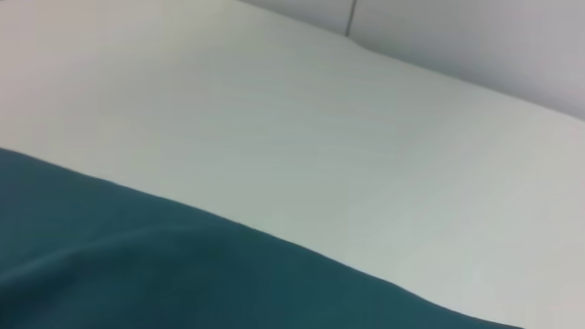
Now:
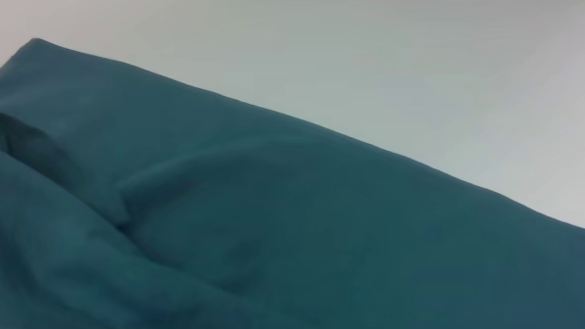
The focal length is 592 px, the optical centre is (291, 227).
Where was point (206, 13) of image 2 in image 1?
[111, 100]
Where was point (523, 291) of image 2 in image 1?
out of view
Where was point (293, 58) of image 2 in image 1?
[198, 146]
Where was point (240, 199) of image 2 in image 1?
[128, 296]
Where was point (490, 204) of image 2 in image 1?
[387, 296]
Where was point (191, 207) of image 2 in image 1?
[73, 306]
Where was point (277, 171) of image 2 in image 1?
[172, 265]
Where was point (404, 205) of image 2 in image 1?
[302, 298]
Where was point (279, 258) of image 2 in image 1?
out of view
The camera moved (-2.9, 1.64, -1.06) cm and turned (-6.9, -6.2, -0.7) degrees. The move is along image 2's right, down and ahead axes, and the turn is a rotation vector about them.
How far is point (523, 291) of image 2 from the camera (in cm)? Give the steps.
Same point in image 1: out of view, so can't triangulate
Depth by eye ≈ 37.9 cm
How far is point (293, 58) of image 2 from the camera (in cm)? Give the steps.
Same point in image 1: (198, 146)
Lens distortion: small
Without the rotation = (198, 146) rotated by (6.9, 6.2, 0.7) degrees = (263, 72)
Shift in x = 263 - 293 = -30 px
Pixels from centre = 263 - 291 = -28 px
Depth = (focal length * move right - pixels from centre * move ahead) / shift = (592 * (-2.9) - (-28) * (-1.06)) / (-30) = (-1716.8 - 29.68) / (-30) = -1746.48 / (-30) = 58.2 cm
